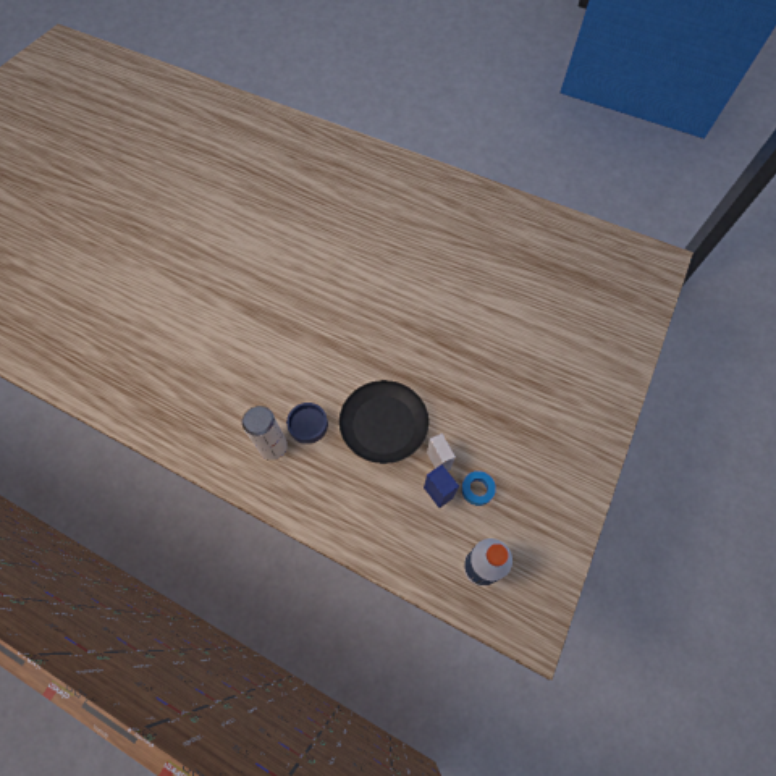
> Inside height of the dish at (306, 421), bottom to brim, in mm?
18
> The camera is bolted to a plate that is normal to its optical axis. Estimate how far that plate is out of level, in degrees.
26
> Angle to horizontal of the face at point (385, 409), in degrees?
0
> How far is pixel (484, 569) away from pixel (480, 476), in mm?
194
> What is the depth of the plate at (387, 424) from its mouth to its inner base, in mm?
20
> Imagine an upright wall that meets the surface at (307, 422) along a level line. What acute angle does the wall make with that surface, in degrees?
90
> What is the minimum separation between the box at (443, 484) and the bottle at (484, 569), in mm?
88
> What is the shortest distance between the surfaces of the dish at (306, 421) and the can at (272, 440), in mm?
12
